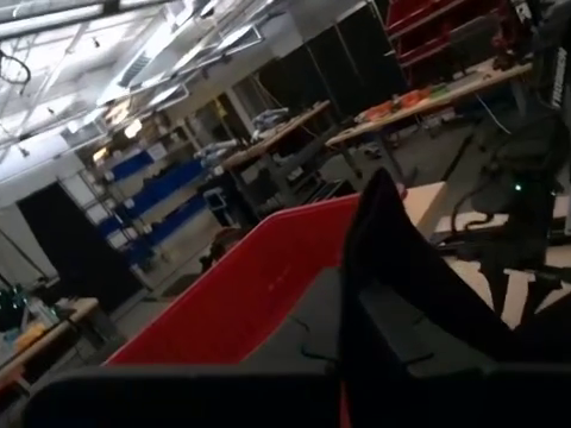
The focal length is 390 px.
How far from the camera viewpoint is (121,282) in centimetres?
488.9

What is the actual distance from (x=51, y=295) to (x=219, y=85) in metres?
3.800

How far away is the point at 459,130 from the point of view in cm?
415.0

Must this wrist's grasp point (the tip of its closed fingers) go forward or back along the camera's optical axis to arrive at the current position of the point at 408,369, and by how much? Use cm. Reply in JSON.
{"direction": "back", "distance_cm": 5.0}

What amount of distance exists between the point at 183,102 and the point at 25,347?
410.0 cm

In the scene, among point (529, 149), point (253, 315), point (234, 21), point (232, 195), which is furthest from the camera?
point (234, 21)

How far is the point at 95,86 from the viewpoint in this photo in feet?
17.459

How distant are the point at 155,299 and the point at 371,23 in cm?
404.6

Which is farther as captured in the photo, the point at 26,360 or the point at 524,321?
the point at 26,360

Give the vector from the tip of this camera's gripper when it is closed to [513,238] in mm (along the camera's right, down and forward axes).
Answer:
(295, 14, 396)

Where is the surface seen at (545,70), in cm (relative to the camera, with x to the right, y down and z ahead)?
(38.8, -21.5, 54.1)

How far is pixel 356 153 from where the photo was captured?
15.693ft

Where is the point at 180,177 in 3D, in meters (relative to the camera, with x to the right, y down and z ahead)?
(-1.501, -0.521, 5.685)

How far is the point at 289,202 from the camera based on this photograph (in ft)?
11.999

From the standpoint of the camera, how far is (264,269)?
97.6cm

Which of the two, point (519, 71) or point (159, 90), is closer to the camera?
point (519, 71)

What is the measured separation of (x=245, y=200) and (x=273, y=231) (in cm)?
297.6

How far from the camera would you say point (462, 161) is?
3384 mm

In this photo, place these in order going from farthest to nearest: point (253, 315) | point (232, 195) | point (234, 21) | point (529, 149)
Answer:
point (234, 21) → point (232, 195) → point (253, 315) → point (529, 149)

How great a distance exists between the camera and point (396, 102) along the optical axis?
306.3 cm

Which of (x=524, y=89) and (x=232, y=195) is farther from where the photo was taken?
(x=232, y=195)

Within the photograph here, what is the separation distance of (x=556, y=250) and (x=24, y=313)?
2.729 meters

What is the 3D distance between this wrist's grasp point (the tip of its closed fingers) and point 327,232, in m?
0.803

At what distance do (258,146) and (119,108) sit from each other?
9.146ft

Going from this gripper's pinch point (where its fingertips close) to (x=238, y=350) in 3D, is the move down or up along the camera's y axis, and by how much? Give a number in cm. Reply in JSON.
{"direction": "down", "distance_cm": 29.1}

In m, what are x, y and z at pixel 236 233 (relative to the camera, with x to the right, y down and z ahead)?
(-0.440, 0.179, 3.547)

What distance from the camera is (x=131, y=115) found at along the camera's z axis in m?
5.565
